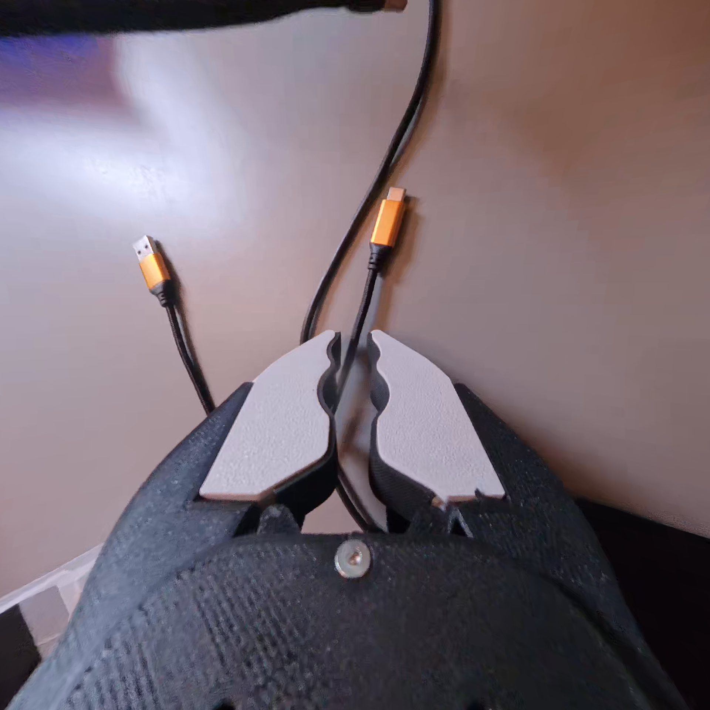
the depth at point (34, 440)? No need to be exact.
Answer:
Close to 21cm.
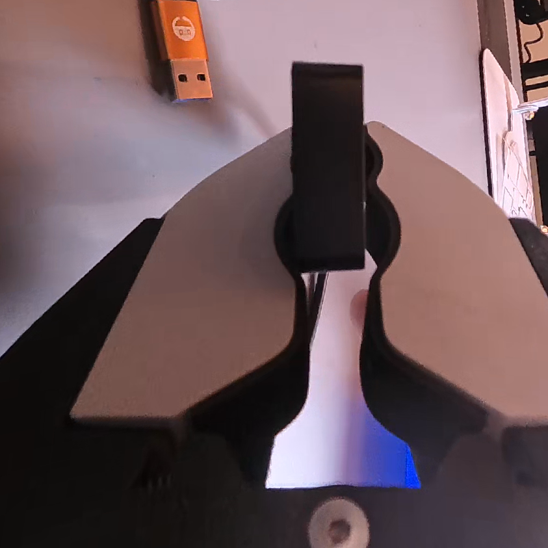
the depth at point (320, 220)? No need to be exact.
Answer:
Close to 7cm.
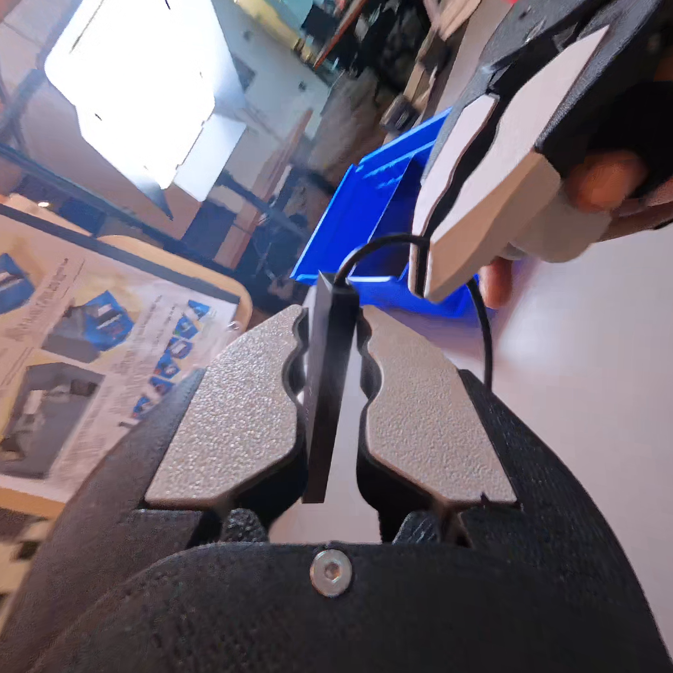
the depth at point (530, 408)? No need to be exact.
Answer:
Close to 28cm.
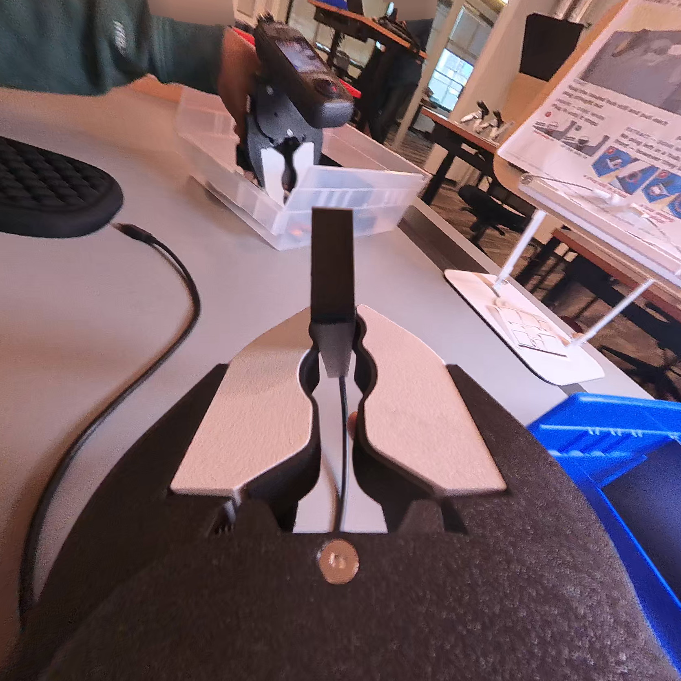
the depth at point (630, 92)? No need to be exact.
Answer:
Close to 35cm.
